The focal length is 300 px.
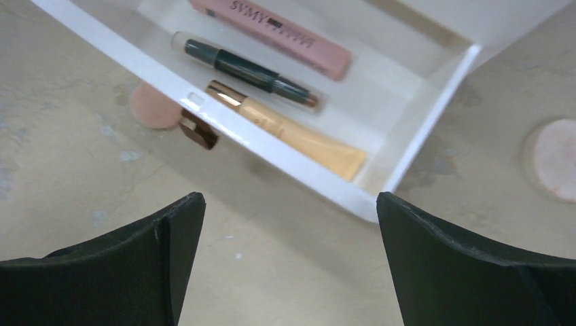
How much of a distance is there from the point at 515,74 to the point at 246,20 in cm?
30.3

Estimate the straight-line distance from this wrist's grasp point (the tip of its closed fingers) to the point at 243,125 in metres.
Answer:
0.053

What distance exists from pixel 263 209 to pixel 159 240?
208mm

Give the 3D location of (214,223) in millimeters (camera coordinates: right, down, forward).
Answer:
(-82, 58, 305)

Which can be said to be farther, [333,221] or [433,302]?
[333,221]

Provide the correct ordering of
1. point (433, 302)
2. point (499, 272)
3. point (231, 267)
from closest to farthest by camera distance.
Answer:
point (499, 272) → point (433, 302) → point (231, 267)

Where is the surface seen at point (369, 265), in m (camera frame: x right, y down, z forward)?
(0.078, 0.100, 0.303)

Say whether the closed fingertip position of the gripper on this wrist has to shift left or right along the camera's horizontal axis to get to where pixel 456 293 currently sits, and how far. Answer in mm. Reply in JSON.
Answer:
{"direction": "right", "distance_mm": 45}

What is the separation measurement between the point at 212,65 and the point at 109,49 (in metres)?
0.136

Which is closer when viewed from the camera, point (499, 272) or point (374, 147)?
point (499, 272)

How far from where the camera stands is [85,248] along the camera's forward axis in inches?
3.10

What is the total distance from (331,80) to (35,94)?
1.051 ft

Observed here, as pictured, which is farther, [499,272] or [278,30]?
[278,30]

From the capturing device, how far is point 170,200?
0.307m

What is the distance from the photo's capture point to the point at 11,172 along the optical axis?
307mm

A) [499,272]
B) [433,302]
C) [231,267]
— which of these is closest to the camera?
[499,272]

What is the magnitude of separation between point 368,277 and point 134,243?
10.42 inches

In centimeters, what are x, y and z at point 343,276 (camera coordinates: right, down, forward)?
(5.1, 11.0, 30.1)

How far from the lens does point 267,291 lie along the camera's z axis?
0.298 metres

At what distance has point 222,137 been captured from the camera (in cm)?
31.5

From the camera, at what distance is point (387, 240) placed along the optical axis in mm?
136

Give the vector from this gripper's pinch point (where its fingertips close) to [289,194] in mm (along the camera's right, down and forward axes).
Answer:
(-2, 13, 159)

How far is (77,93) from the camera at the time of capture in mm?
317

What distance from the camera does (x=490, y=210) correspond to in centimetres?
31.0

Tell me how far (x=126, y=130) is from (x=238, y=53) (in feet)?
0.478

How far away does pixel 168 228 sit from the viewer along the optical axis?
107 mm

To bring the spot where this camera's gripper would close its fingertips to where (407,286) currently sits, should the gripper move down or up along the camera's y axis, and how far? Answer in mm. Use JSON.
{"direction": "down", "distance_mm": 30}
